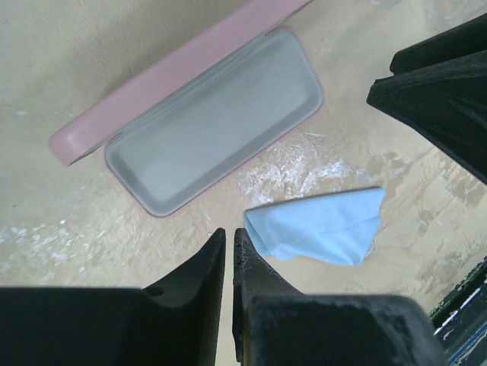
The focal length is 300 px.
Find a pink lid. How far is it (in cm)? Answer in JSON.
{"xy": [93, 127], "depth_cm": 13.0}
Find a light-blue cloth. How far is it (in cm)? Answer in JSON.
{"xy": [332, 229], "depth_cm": 27.4}
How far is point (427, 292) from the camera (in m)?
0.348
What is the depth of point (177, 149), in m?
0.223
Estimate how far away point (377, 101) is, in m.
0.156
